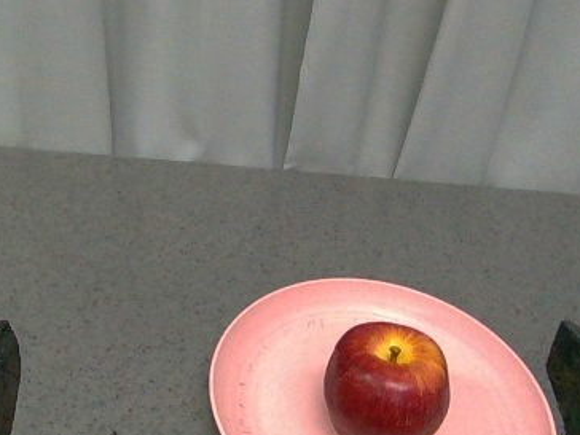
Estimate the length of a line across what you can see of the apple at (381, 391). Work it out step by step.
Physical size ≈ 7.4 cm
Edges: (324, 391), (448, 391)
Size in the image = 448 - 324 = 124 px
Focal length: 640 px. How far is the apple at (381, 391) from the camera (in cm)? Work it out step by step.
Depth = focal length * physical size / size in the image = 640 * 7.4 / 124 = 38.2 cm
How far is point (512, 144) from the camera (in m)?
0.709
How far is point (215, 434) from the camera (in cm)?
42.3
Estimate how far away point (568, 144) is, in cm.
69.7
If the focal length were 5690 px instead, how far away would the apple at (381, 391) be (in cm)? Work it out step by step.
Depth = focal length * physical size / size in the image = 5690 * 7.4 / 124 = 339.6 cm
